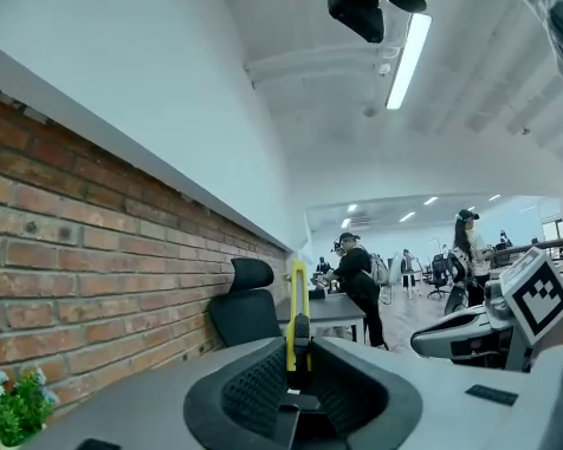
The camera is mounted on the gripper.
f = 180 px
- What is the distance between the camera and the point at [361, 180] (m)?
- 2.888 m
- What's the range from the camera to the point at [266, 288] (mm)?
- 1641 mm
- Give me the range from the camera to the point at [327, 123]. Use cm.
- 259.2 cm
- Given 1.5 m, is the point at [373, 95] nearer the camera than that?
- nope
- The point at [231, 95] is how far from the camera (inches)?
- 42.7 in
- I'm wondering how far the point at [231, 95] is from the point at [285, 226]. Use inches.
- 60.2 in
